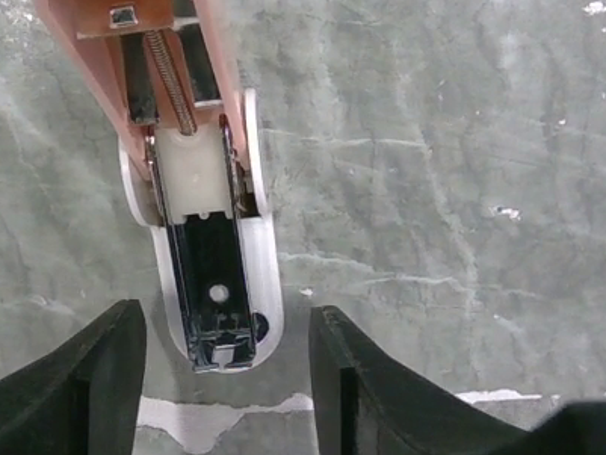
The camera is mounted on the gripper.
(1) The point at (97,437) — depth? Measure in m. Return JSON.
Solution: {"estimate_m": 0.102}
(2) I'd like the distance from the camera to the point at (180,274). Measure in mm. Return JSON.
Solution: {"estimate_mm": 139}
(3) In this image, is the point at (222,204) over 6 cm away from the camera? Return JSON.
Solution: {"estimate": true}
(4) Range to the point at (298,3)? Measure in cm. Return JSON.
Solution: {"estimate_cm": 14.1}
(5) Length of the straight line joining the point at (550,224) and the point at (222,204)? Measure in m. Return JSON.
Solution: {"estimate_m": 0.078}
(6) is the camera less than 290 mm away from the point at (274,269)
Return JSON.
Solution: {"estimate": true}
